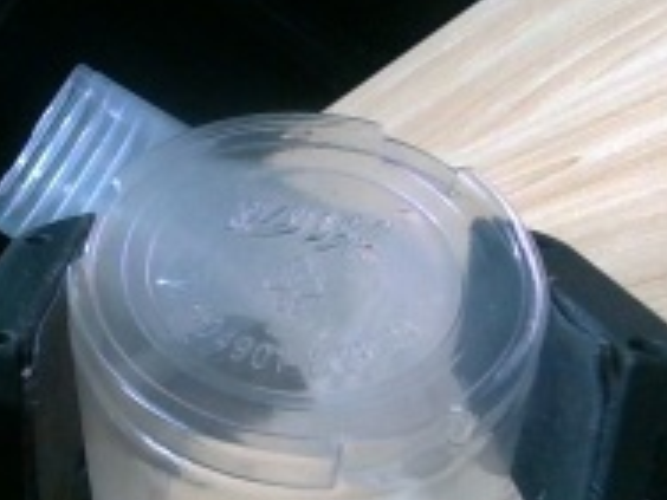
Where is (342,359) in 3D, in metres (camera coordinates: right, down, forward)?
(0.001, 0.011, 0.082)

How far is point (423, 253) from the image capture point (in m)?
0.09

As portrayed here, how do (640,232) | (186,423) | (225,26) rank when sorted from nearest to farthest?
(186,423) < (640,232) < (225,26)

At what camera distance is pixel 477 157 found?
0.41 meters

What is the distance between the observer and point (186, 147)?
10.5cm

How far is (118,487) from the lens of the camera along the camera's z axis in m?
0.08

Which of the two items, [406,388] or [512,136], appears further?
[512,136]

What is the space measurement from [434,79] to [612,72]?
0.17 metres

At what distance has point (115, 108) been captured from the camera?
0.19m

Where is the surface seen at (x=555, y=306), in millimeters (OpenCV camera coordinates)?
(23, 6, 88)

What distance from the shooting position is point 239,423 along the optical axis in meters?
0.07

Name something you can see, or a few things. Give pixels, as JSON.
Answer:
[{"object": "clear plastic cup", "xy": [299, 281]}]

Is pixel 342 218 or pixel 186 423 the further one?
pixel 342 218

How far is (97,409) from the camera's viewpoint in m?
0.08

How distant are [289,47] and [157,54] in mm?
269

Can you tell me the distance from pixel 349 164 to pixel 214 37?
1.43 meters

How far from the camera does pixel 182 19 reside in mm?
1424

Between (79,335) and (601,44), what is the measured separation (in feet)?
1.14
